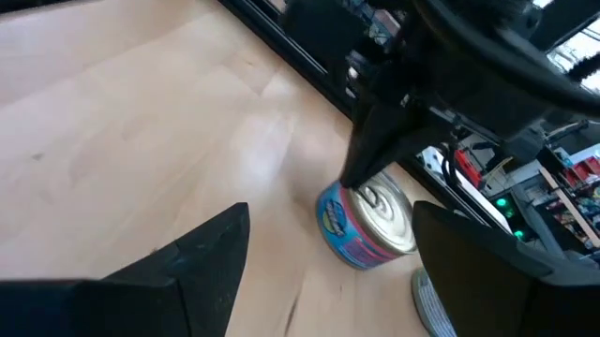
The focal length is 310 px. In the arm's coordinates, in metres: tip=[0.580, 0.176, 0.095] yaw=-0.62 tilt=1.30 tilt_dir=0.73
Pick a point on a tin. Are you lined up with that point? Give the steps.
Tin: at (363, 215)
Where the gripper would land if lowered vertically: (206, 308)
Offset right in the image ≈ 0.084 m
Offset up in the image ≈ 0.076 m
Image right, in the arm's axes = (cos(yaw), sin(yaw)) = (cos(-0.62), sin(-0.62)) = (0.814, -0.581)
Image up, in the arm's axes = (-sin(yaw), cos(yaw)) = (0.581, 0.814)
Move = offset right × image right + offset up × image up = 0.084 × (0.814, -0.581) + 0.076 × (0.581, 0.814) = (0.113, 0.013) m
New position = tip + move = (0.580, 0.176) + (0.113, 0.013) = (0.693, 0.189) m
Length of the move = √(0.113² + 0.013²) = 0.114 m
Lined up (within 0.02 m)? 0.114 ≥ 0.02, so no
